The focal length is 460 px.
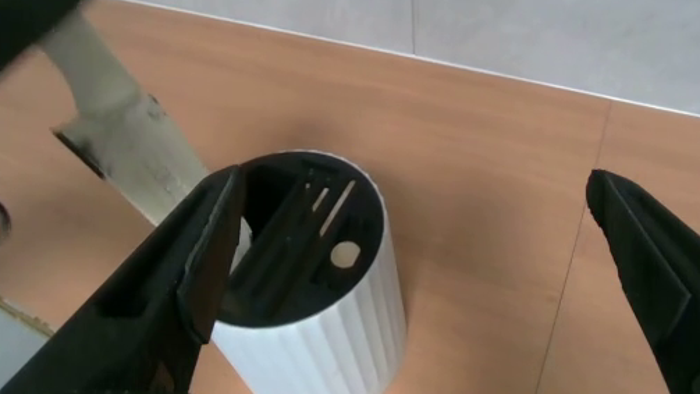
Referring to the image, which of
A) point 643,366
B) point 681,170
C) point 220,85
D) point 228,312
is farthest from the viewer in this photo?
point 220,85

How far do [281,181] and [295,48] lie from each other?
546 millimetres

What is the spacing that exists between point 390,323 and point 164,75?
69.6cm

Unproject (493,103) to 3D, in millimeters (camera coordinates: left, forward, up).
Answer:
(-210, 647, 137)

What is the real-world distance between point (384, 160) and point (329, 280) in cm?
36.6

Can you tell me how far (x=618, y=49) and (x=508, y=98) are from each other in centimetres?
15.4

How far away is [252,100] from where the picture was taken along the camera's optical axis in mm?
776

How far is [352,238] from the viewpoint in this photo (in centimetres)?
30.4

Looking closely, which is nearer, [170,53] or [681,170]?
[681,170]

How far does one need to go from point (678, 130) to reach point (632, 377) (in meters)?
0.34

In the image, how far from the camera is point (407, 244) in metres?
0.53

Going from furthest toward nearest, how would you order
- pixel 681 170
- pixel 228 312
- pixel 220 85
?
1. pixel 220 85
2. pixel 681 170
3. pixel 228 312

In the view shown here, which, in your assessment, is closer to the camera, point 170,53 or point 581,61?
point 581,61

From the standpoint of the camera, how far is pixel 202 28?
35.95 inches

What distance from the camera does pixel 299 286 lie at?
0.29 m

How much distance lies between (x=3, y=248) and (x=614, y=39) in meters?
0.83

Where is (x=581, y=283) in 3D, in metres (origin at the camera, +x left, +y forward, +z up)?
(-0.248, 0.467, -0.093)

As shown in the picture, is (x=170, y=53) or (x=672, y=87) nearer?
(x=672, y=87)

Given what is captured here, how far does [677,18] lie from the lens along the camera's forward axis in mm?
486

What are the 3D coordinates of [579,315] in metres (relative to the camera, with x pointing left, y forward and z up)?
(-0.235, 0.444, -0.121)

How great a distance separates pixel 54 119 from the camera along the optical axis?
0.82m

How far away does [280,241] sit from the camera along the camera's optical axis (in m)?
0.31

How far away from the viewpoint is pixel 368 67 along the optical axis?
748mm
